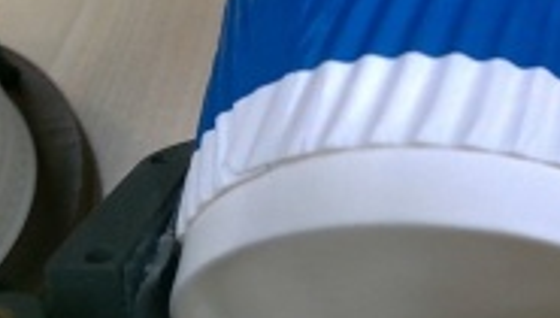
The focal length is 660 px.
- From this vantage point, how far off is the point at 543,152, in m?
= 0.052
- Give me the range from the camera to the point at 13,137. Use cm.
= 17.1
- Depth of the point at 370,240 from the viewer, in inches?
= 2.1
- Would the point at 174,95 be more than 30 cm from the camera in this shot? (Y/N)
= N
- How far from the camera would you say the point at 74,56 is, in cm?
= 21.7
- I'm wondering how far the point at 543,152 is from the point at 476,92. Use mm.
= 8
